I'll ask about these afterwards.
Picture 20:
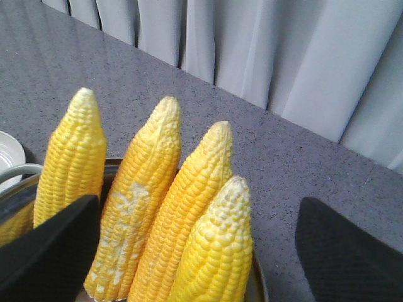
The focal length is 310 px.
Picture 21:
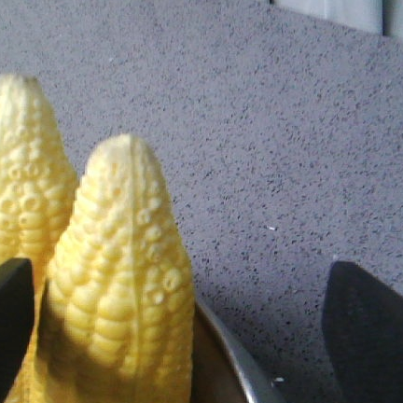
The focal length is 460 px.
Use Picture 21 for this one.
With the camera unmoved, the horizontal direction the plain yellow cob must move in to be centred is right.
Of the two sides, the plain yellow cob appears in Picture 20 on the left.
